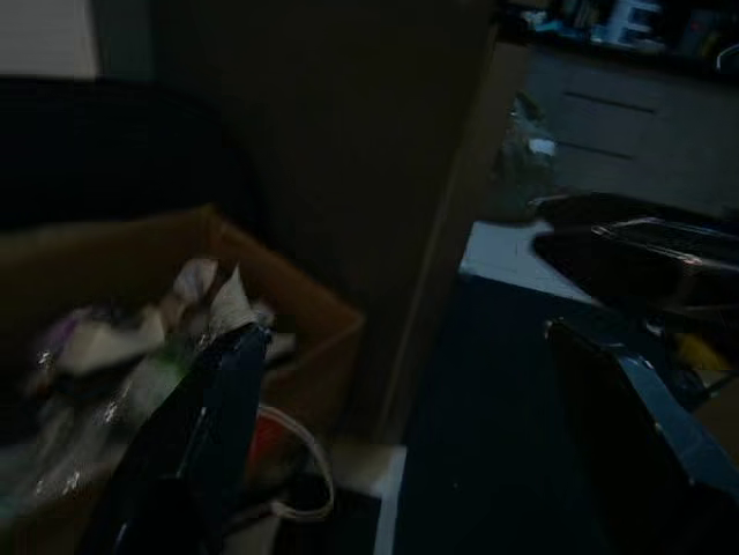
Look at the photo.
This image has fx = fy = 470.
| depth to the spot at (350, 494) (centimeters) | 91.3 |
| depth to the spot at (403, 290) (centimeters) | 80.1 |
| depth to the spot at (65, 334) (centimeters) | 51.0 |
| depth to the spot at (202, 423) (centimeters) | 7.4 |
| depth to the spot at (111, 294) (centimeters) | 56.9 |
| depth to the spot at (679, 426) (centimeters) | 7.1 |
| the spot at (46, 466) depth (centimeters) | 36.4 |
